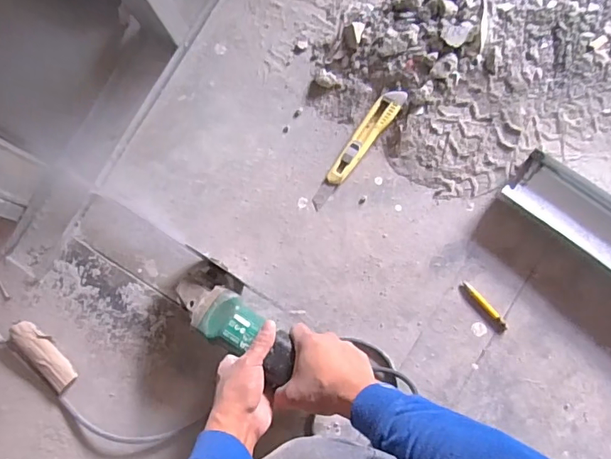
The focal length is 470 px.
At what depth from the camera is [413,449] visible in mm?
406

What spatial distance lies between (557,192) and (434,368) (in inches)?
11.12

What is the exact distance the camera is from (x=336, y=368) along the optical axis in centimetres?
51.1

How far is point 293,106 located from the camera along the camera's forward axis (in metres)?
0.714

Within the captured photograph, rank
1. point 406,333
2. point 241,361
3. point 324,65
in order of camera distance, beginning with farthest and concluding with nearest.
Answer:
point 324,65 > point 406,333 > point 241,361

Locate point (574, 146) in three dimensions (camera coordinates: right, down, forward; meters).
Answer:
(0.354, -0.107, 0.648)

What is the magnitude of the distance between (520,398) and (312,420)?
0.269 meters

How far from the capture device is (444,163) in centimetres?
66.7

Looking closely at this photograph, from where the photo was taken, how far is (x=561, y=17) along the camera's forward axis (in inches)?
26.48

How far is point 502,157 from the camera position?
25.89 inches

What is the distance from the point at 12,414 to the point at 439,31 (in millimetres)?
827

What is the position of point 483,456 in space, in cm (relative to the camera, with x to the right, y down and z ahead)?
(14.0, 17.8, 36.3)

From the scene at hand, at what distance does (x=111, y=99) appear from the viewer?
73.9 cm

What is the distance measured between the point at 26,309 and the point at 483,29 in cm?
77.0

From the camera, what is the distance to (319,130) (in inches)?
27.71

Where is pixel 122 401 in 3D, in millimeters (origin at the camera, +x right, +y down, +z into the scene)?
(-263, 247, 653)

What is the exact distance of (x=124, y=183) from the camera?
0.716 m

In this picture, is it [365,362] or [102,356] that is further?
[102,356]

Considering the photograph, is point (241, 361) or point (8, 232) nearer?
point (241, 361)

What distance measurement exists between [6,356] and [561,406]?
77.9 centimetres

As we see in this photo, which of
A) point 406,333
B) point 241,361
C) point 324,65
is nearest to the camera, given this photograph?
point 241,361

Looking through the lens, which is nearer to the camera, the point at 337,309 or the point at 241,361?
the point at 241,361

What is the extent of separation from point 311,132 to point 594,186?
0.379 m
